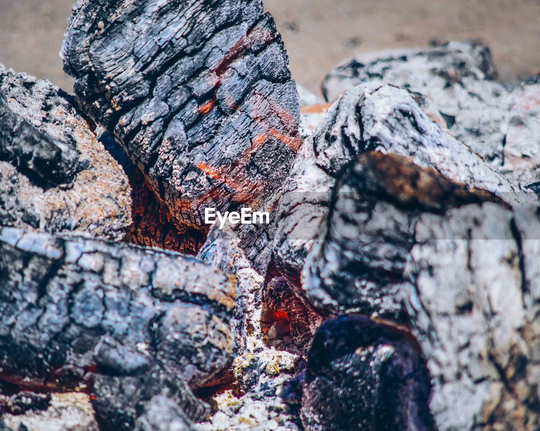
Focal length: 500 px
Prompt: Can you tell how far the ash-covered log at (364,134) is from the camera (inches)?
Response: 9.5 inches

